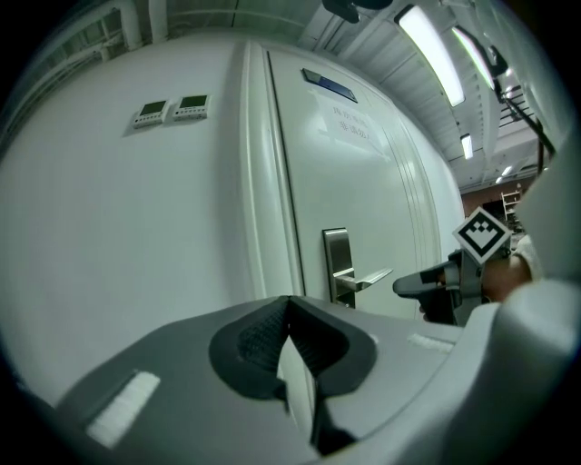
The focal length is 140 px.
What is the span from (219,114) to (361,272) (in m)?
0.53

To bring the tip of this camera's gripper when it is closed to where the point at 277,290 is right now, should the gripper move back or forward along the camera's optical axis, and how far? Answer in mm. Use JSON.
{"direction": "forward", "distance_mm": 134}

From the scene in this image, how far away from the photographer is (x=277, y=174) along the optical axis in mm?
276

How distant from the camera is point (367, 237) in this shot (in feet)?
1.14

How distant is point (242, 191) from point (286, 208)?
3.69 inches

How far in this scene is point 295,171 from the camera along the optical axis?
0.29m

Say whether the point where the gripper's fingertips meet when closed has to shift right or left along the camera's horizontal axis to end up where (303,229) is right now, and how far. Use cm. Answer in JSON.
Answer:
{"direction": "right", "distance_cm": 3.0}

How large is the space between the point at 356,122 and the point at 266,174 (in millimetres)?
463

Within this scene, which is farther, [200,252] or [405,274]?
[405,274]

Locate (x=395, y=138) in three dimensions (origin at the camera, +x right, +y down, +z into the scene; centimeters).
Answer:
(57.8, -50.7, 51.6)

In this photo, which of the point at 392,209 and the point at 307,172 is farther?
the point at 392,209

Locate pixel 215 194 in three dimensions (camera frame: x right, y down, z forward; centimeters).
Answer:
(-13.0, -7.4, 23.2)

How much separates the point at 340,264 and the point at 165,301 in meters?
0.36

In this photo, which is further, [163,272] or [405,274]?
[405,274]

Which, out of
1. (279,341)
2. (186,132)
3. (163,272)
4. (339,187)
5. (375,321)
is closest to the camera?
(375,321)

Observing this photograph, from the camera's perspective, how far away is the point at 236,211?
24.1cm

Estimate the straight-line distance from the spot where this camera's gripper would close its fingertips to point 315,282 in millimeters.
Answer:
188

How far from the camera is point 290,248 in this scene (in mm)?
273

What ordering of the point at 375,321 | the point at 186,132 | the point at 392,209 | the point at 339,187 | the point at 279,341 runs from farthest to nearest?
the point at 392,209, the point at 339,187, the point at 186,132, the point at 279,341, the point at 375,321

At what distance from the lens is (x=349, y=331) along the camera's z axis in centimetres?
5.7

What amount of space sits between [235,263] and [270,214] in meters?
0.11

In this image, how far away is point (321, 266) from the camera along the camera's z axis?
290 mm

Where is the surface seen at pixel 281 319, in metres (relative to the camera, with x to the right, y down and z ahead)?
(-0.003, 0.064, 0.093)

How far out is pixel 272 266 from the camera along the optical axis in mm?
245

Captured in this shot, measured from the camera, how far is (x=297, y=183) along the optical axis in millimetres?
290

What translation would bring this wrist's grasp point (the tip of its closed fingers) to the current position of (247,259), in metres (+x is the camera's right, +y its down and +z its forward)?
(-0.076, -0.009, 0.126)

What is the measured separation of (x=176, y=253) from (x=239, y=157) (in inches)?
8.37
